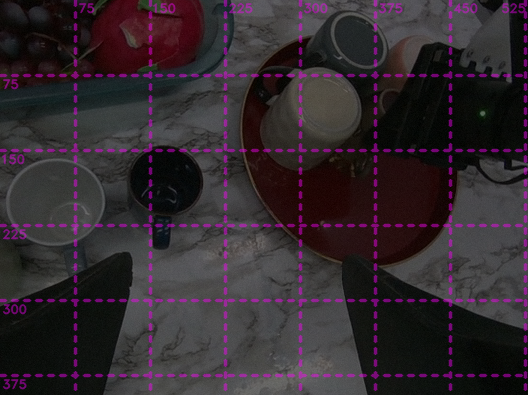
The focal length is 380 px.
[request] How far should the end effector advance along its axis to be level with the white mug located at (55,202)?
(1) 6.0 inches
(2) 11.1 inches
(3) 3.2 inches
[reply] (1)
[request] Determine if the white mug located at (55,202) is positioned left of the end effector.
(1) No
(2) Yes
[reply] (2)
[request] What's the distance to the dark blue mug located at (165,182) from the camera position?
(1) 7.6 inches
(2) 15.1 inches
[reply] (2)
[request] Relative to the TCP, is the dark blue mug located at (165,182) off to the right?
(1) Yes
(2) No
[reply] (2)
